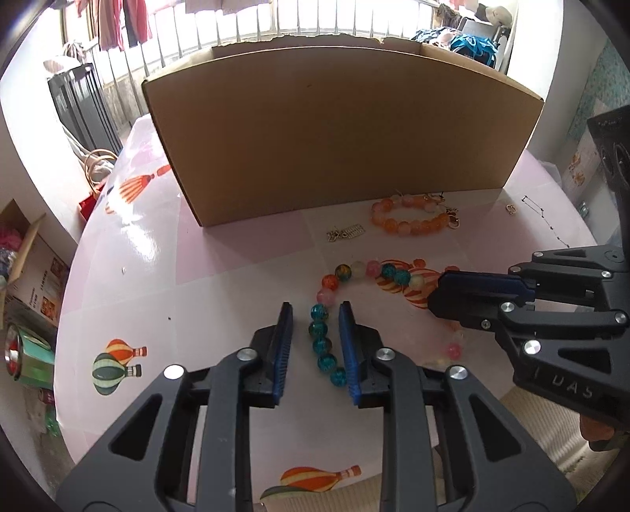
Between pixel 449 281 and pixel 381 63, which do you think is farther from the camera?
pixel 449 281

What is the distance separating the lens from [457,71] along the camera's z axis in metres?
0.103

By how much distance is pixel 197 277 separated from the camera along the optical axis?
14.3cm

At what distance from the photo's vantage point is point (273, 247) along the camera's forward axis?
0.157 metres

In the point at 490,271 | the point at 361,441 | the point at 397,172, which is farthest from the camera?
the point at 397,172

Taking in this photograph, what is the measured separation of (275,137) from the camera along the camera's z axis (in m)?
0.125

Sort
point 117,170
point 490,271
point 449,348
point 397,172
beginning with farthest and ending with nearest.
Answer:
point 117,170 > point 397,172 > point 490,271 > point 449,348

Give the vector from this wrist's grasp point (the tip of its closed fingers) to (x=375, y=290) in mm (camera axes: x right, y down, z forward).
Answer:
(35, -12, 6)

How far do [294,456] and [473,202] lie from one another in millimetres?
232

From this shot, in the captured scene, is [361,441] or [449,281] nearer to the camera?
[361,441]

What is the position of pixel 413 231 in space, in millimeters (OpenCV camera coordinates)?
(68, -13, 160)

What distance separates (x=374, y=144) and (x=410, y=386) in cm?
13.9

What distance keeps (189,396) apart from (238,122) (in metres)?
0.126

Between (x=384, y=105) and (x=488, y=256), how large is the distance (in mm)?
130

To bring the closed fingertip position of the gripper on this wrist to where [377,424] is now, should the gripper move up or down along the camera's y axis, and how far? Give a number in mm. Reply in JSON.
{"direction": "down", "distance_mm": 49}

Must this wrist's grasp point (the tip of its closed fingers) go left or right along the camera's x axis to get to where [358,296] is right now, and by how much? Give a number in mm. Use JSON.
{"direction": "right", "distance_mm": 24}

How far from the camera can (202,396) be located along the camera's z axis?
0.214ft

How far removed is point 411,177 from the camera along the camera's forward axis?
180 mm

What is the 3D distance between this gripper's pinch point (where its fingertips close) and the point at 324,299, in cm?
0.9

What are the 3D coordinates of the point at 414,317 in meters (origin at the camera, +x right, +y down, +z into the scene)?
(0.055, 0.038, 0.126)

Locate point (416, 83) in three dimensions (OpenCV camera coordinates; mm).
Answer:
(59, -100, 110)

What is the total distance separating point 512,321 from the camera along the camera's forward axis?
7.1 cm

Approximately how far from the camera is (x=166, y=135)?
0.335 feet

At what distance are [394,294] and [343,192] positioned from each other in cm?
8.4

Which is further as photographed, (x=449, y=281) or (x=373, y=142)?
(x=373, y=142)

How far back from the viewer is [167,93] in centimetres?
8.3

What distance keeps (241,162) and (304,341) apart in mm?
107
